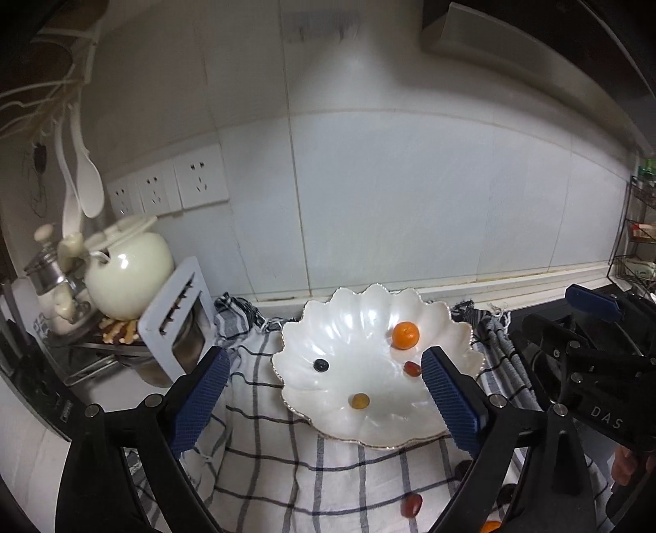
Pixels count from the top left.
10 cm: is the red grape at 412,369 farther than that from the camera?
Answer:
yep
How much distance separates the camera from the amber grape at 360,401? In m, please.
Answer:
Depth: 0.294 m.
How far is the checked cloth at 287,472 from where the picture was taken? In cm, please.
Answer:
That's 23.4 cm.
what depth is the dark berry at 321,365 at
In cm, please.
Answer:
Depth: 35.2 cm.
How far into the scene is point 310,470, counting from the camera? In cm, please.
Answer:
It's roughly 23.5 cm from the lens.
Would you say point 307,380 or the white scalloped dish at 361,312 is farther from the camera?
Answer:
The white scalloped dish at 361,312 sits farther back.
